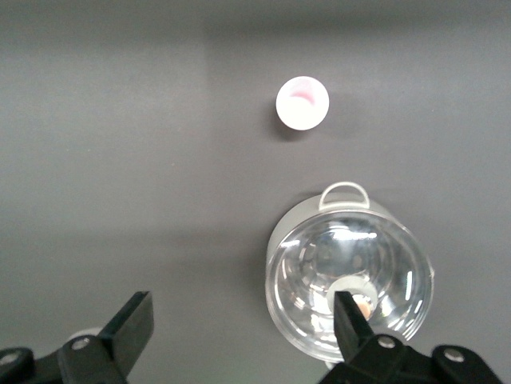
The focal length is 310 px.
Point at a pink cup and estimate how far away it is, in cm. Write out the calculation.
Location: (302, 102)
Endpoints: (275, 103), (329, 103)
Apparent span = 329 - 275 = 54 px
True span ~ 8.5 cm
Distance = focal length * true span / apparent span = 310 * 8.5 / 54 = 48.8 cm
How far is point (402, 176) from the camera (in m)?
0.547
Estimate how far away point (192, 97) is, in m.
0.546
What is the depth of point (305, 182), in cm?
56.0
